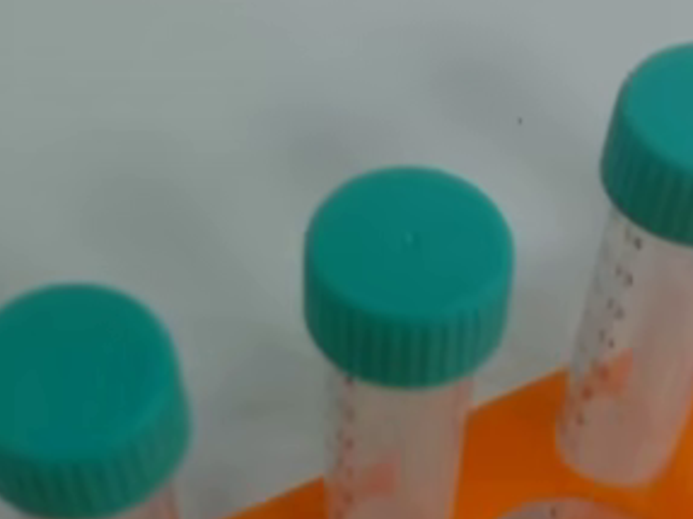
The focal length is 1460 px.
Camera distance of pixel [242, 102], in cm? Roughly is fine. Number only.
32

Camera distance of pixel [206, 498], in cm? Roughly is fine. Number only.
26

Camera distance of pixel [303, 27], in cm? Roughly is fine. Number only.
33

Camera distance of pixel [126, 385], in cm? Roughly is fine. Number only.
13

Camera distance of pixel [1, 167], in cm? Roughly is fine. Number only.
31

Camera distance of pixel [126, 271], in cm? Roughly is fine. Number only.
29

